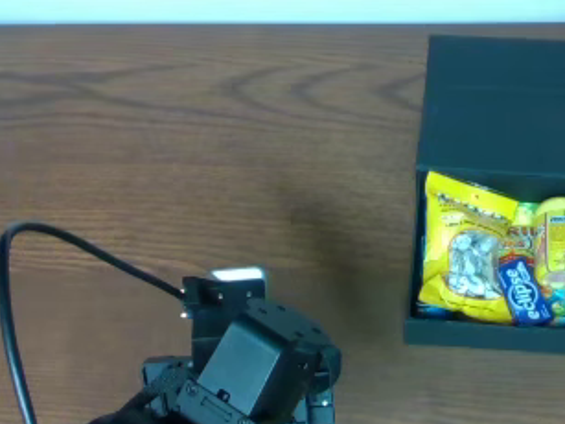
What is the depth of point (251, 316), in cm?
48.3
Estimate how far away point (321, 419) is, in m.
0.638
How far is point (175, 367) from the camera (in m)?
0.600
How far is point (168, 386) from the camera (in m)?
0.602
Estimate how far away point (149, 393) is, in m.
0.624
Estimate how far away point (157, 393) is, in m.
0.624
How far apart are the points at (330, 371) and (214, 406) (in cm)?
16.2
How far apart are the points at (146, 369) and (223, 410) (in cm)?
16.4
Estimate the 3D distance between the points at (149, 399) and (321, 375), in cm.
12.8
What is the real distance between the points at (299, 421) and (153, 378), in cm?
11.2
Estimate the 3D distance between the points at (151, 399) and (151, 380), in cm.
1.5
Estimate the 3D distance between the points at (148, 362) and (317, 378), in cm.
12.4
